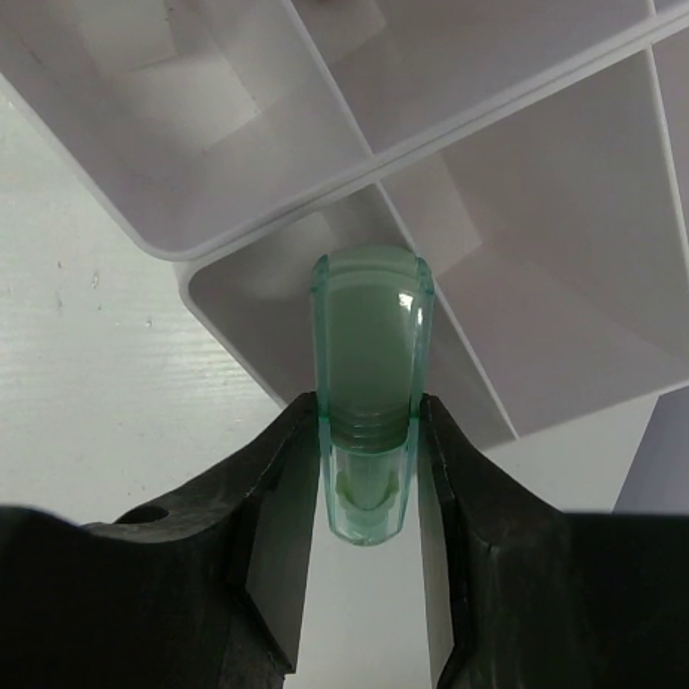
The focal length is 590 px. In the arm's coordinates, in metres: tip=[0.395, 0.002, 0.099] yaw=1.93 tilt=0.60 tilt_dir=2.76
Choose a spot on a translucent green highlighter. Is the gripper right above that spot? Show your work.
Translucent green highlighter: pixel (372, 292)
Going straight down, the gripper lands at: (368, 408)
Error right in the image ≈ -0.003 m
Error up in the image ≈ 0.035 m
Image right, in the arm's axes = (cos(yaw), sin(yaw)) = (cos(1.93), sin(1.93)) = (-0.352, 0.936)
Image up, in the arm's axes = (-sin(yaw), cos(yaw)) = (-0.936, -0.352)
Move = error right × image right + error up × image up = -0.003 × (-0.352, 0.936) + 0.035 × (-0.936, -0.352) = (-0.032, -0.015) m
New position = tip + move = (0.395, 0.002) + (-0.032, -0.015) = (0.363, -0.013) m
Length of the move = √((-0.032)² + (-0.015)²) = 0.035 m
Lined up (within 0.02 m)? 0.035 ≥ 0.02, so no
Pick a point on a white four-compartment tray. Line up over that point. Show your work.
White four-compartment tray: pixel (610, 159)
Going straight down, the gripper lands at: (368, 408)
Error right in the image ≈ 0.055 m
Error up in the image ≈ 0.061 m
Image right, in the arm's axes = (cos(yaw), sin(yaw)) = (cos(1.93), sin(1.93)) = (-0.352, 0.936)
Image up, in the arm's axes = (-sin(yaw), cos(yaw)) = (-0.936, -0.352)
Move = error right × image right + error up × image up = 0.055 × (-0.352, 0.936) + 0.061 × (-0.936, -0.352) = (-0.076, 0.030) m
New position = tip + move = (0.395, 0.002) + (-0.076, 0.030) = (0.319, 0.032) m
Length of the move = √((-0.076)² + 0.030²) = 0.082 m
Lined up already (within 0.02 m)? 0.082 ≥ 0.02, so no
